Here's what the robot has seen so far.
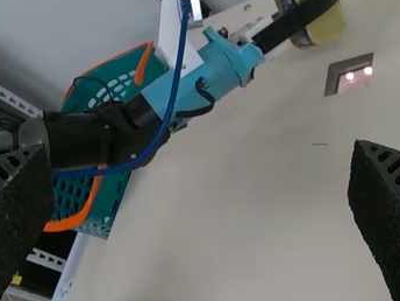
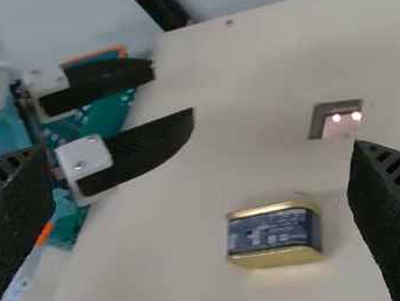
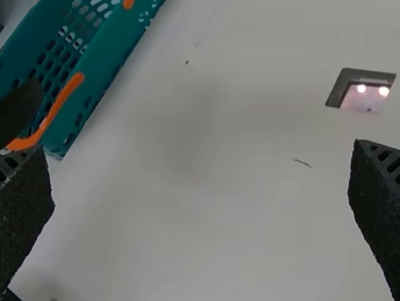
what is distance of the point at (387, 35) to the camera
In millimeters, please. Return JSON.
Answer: {"result_mm": 482}
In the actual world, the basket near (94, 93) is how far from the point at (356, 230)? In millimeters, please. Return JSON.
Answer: {"result_mm": 444}
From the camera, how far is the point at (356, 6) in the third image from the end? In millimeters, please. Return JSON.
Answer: {"result_mm": 601}
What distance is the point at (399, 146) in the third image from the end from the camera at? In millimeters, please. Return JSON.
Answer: {"result_mm": 458}
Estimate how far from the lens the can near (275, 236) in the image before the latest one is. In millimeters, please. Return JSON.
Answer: {"result_mm": 445}
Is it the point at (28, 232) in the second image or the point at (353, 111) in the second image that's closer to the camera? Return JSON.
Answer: {"result": "point at (28, 232) in the second image"}
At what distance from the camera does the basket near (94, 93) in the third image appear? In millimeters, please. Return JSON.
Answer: {"result_mm": 692}
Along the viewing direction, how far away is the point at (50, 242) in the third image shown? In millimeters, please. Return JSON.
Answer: {"result_mm": 610}
